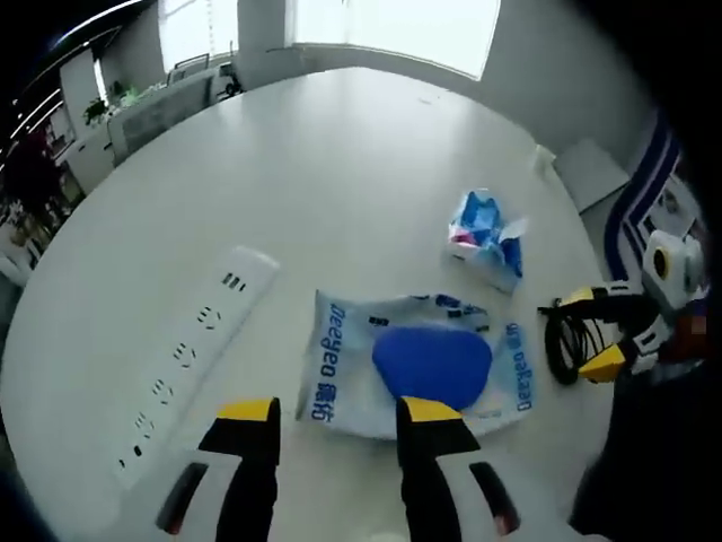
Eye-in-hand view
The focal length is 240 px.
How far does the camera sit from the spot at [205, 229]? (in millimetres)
approx. 254 mm
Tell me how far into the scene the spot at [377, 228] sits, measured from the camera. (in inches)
approx. 10.5 in
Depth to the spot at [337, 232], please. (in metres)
approx. 0.260 m
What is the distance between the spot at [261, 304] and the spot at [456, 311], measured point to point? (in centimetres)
approx. 18.1 cm
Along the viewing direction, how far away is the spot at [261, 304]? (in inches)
approx. 8.4 in
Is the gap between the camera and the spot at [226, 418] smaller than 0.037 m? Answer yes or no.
no
